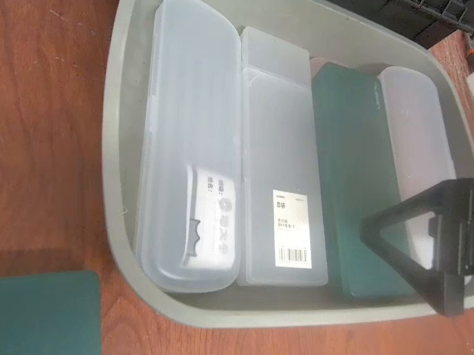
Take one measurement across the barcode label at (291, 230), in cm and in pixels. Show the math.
Physical span: about 5.5 cm
Opposite edges: (290, 192), (293, 267)
Span in pixels = sqrt((293 - 290)^2 + (267 - 192)^2) = 75 px
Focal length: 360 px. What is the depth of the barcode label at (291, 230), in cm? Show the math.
Depth = focal length * physical span / span in pixels = 360 * 5.5 / 75 = 26.4 cm
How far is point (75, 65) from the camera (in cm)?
26.6
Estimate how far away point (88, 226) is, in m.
0.237
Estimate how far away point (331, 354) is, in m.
0.294
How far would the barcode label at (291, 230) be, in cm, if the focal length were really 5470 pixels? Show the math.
Depth = focal length * physical span / span in pixels = 5470 * 5.5 / 75 = 401.1 cm
